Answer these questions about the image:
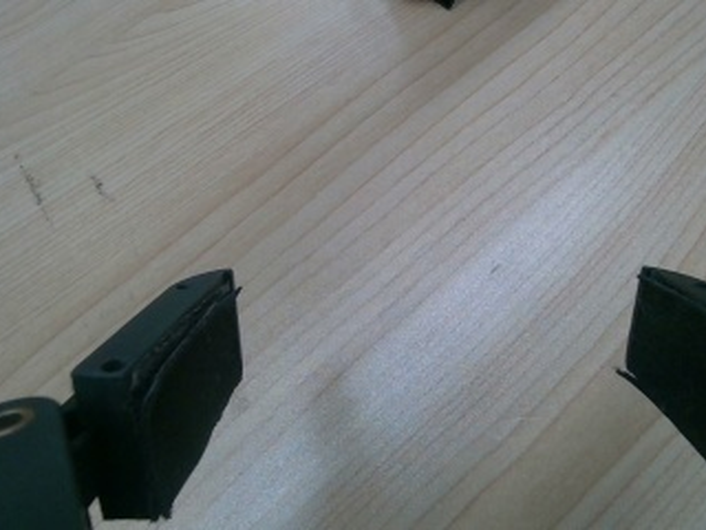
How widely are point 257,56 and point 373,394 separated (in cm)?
14.3

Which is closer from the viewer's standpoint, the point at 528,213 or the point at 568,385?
the point at 568,385

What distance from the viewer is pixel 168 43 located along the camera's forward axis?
0.683 feet

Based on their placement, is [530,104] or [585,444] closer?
[585,444]

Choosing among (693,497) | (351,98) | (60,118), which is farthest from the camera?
(60,118)

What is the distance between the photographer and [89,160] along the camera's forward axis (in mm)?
190

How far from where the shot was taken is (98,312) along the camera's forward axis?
0.164m

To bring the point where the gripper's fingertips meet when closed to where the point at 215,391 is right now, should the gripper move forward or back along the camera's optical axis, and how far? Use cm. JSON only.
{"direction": "back", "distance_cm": 2.8}

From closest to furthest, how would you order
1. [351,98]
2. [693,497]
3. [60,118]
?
[693,497]
[351,98]
[60,118]

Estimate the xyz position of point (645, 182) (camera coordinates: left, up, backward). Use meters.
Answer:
(-0.094, 0.027, -0.148)

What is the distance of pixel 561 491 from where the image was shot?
0.395ft

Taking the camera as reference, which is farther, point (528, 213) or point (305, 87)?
point (305, 87)

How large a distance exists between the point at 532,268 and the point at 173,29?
0.181 metres

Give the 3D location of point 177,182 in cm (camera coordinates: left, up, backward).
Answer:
(6.4, 3.0, -17.9)

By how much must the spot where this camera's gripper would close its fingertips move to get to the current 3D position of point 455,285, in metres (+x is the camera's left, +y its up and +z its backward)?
(-0.015, 0.001, -0.033)

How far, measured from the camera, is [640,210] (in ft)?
0.475

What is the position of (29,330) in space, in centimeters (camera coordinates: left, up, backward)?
(10.8, -2.2, -16.6)

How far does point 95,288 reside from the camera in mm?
168

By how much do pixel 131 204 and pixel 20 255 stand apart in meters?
0.043

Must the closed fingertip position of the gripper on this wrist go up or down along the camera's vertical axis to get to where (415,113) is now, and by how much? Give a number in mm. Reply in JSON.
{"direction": "up", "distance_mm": 63}

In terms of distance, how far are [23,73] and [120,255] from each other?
11.0cm

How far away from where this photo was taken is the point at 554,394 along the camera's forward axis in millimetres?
130

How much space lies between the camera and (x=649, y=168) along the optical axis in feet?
0.490

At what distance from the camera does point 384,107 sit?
0.580 ft

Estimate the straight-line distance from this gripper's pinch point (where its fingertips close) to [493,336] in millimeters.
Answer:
38

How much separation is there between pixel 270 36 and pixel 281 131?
5.0cm

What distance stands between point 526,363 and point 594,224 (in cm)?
5.0
